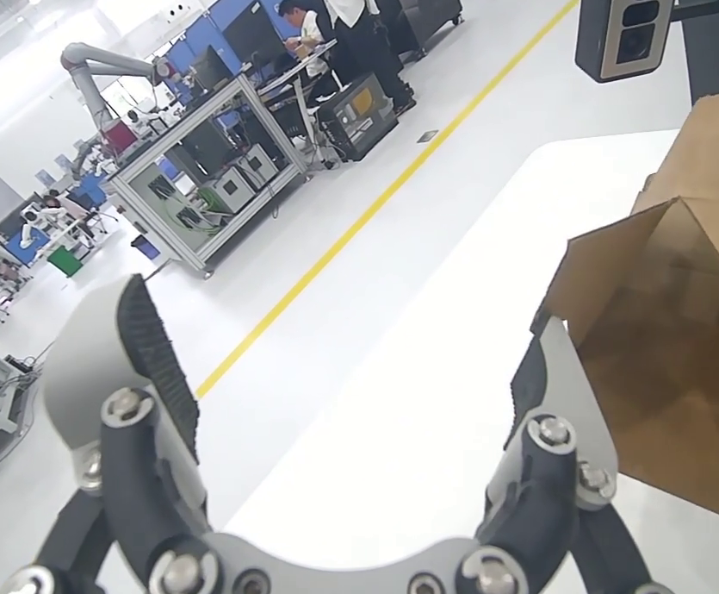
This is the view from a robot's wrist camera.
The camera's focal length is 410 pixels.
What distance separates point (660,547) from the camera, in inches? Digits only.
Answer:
10.6
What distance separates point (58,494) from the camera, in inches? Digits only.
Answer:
79.4
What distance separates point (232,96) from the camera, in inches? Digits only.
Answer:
113.0
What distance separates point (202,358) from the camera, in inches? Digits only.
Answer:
86.6
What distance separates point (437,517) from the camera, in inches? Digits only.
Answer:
14.2
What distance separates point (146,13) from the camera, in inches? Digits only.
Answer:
243.6
